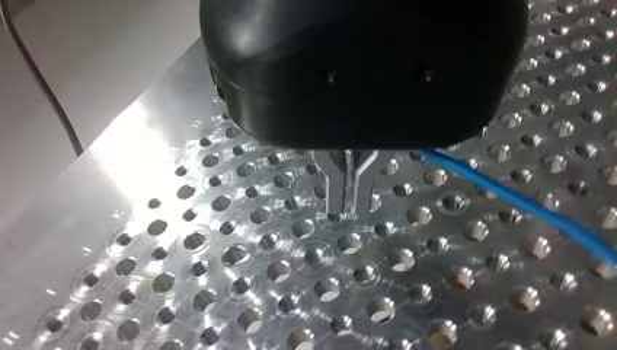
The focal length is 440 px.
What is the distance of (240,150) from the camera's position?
0.691 ft

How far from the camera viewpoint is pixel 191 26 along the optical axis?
30.3 cm

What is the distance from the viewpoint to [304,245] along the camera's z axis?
170 millimetres

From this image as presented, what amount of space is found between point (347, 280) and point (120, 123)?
0.160 meters

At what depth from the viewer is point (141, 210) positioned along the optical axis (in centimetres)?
19.8

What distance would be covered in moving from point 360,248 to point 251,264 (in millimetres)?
42

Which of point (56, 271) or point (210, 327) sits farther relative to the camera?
point (56, 271)

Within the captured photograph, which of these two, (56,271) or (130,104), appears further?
(130,104)

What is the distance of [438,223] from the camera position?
0.543 feet

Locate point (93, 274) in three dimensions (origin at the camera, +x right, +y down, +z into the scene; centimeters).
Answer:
(-8.9, 3.5, 18.0)

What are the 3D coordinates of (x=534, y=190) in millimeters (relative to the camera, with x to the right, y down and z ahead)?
(83, 1, 167)

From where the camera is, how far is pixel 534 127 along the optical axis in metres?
0.186

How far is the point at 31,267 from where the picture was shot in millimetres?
188

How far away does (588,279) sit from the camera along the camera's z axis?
142 millimetres

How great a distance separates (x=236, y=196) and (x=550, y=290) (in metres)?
0.124

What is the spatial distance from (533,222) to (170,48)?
0.774 ft

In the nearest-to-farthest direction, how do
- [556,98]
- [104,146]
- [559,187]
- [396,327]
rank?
[396,327] < [559,187] < [556,98] < [104,146]

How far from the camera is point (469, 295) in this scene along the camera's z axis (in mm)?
146

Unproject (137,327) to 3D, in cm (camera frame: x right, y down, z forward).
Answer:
(-6.4, 5.0, 16.1)

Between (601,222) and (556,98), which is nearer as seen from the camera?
(601,222)

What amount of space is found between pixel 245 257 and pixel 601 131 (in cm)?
15.1

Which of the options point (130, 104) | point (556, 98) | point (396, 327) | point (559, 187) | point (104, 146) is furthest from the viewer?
point (130, 104)

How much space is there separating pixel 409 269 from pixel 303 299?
3.9cm
